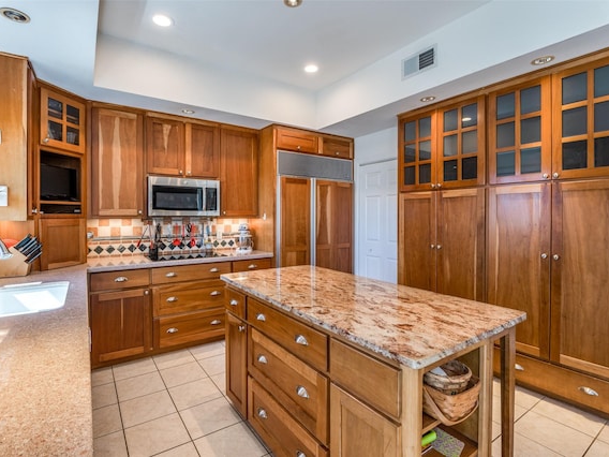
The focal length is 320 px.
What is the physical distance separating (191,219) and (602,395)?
3.92 m

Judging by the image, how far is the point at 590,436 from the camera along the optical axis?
6.88 feet

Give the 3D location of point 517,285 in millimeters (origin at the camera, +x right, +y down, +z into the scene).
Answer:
(1707, 462, 2657)

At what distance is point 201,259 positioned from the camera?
3.29 meters

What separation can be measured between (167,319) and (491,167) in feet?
10.8

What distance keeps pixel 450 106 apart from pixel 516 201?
1065 mm

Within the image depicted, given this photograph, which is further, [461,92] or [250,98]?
[250,98]

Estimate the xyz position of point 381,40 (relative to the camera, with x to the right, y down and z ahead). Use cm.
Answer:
(67, -167, 287)

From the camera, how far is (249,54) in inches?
120

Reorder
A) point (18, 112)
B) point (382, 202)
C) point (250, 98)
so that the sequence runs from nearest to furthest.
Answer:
point (18, 112)
point (250, 98)
point (382, 202)

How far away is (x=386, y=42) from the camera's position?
2.90 metres

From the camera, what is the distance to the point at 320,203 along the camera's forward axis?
418 centimetres

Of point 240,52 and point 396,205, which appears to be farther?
point 396,205

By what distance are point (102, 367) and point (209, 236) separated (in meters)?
1.77

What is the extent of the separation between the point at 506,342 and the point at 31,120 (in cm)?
344

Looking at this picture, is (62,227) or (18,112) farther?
(62,227)

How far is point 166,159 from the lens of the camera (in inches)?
134

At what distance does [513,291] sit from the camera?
268 cm

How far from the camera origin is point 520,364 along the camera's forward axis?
8.64ft

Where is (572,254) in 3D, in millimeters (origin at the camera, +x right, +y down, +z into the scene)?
(1917, 189, 2391)

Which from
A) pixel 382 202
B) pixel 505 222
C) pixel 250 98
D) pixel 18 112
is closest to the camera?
pixel 18 112

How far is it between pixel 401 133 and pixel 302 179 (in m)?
1.25

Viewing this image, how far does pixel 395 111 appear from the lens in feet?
11.1
